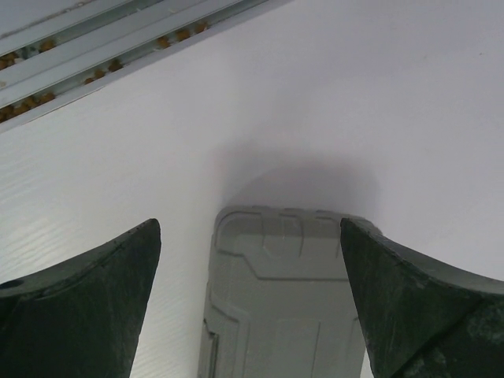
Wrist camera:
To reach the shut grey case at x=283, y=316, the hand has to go right.
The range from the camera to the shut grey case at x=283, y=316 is 20.2 cm.
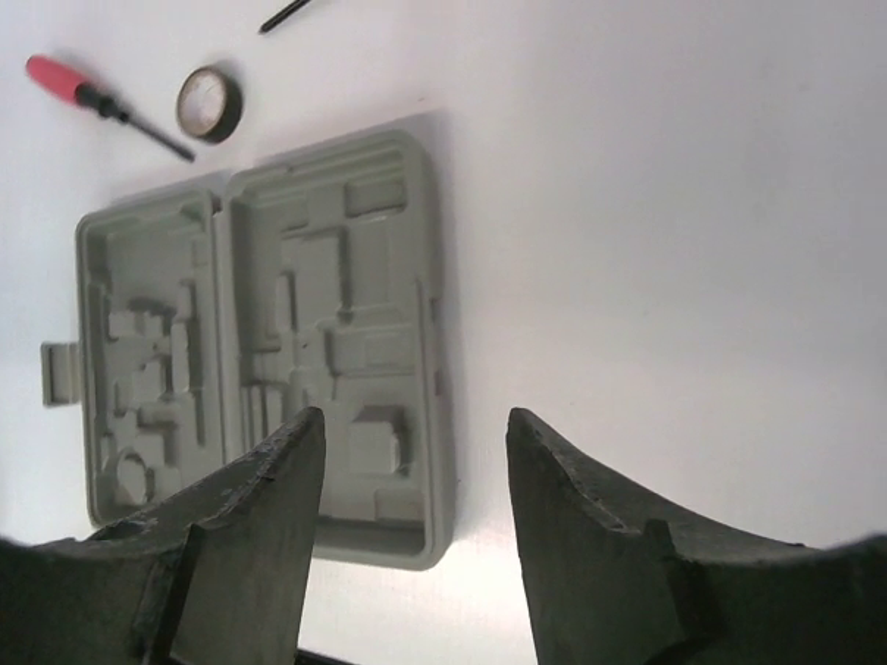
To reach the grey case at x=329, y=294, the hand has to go left.
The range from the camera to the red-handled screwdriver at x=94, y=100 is 37.7 cm.
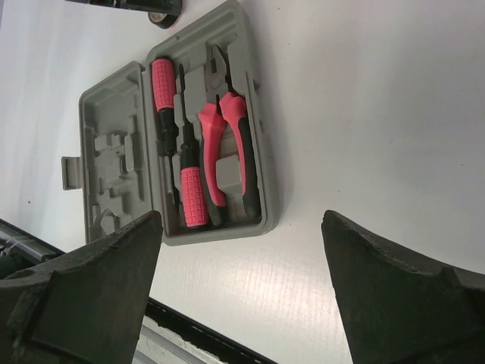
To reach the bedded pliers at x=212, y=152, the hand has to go left.
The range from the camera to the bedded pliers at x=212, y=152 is 25.8 cm.
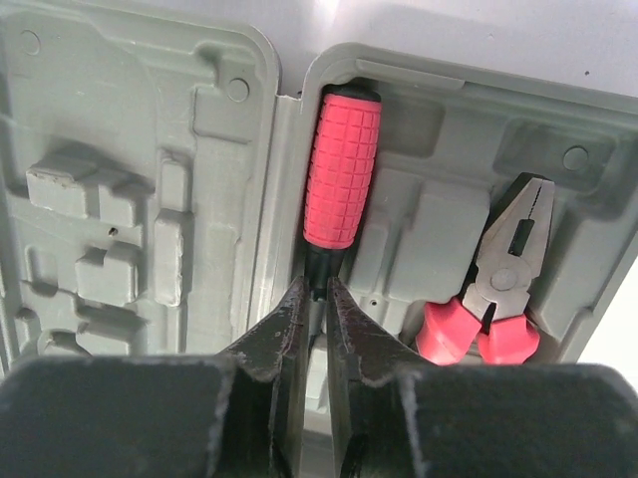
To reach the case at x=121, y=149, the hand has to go left.
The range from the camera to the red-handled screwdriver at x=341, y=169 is 12.4 cm.
